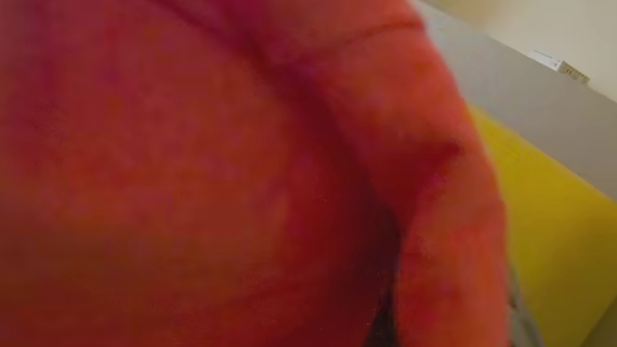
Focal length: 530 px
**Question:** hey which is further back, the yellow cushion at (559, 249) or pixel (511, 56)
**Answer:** pixel (511, 56)

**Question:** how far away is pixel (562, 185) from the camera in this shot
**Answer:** approximately 102.9 centimetres

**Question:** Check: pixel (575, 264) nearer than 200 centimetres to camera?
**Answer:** yes

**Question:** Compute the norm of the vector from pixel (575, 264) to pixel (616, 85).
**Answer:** approximately 84.7 centimetres

